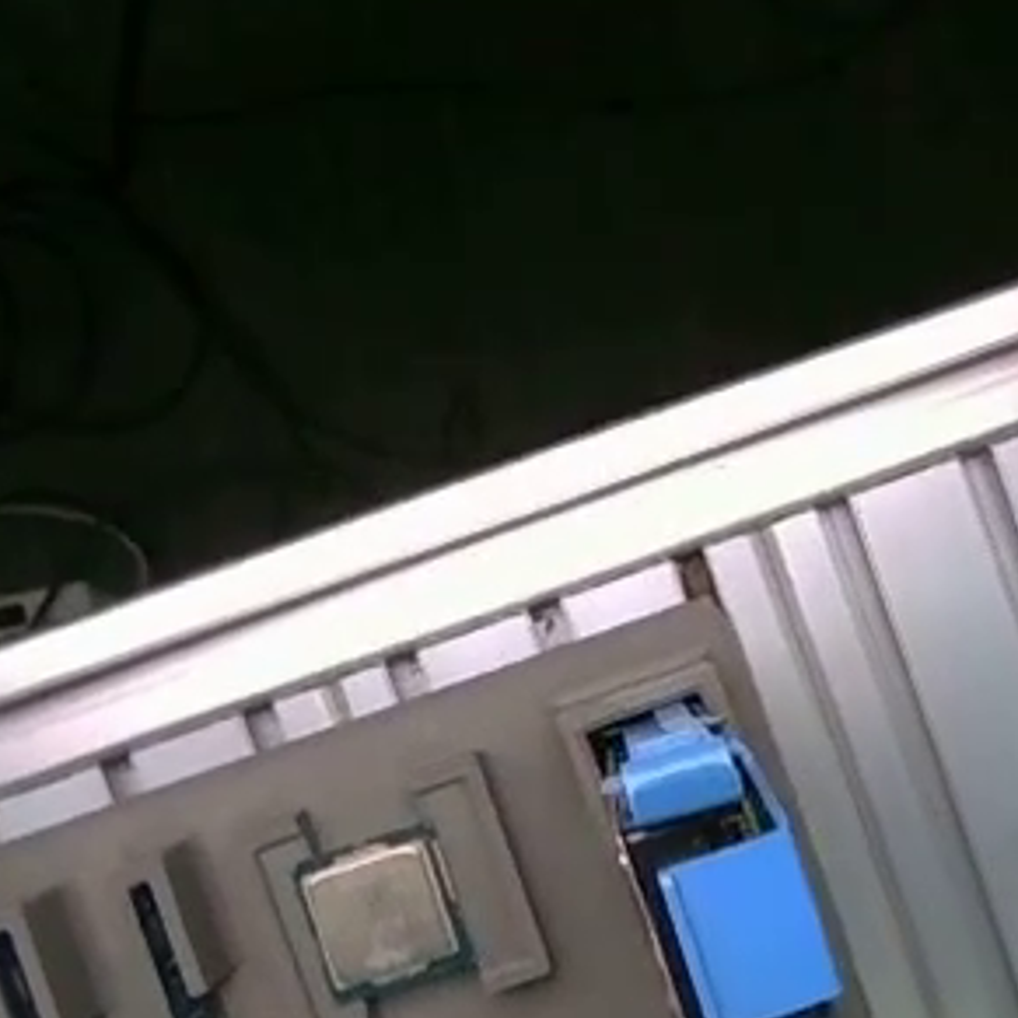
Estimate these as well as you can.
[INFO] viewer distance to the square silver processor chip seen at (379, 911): 34.1 cm
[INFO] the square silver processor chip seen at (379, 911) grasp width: 3.3 cm
